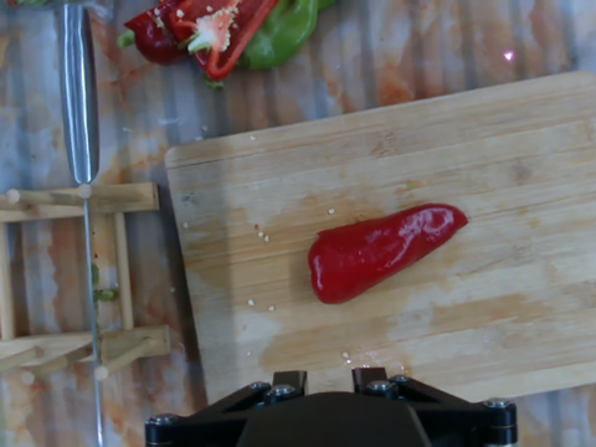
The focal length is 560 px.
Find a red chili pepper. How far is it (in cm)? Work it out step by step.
Position in the image: (360, 252)
Endpoints: (312, 279), (442, 205)
Apparent span = √((442 - 312)² + (279 - 205)²) = 150 px
True span ≈ 11.3 cm
Distance = focal length · true span / apparent span = 560 · 11.3 / 150 = 42.2 cm
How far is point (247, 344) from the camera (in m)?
0.435
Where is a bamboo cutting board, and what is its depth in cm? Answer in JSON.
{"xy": [507, 320], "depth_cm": 43.2}
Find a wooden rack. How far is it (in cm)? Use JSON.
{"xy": [54, 205], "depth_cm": 39.6}
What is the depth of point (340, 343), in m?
0.433
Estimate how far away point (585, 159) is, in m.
0.430
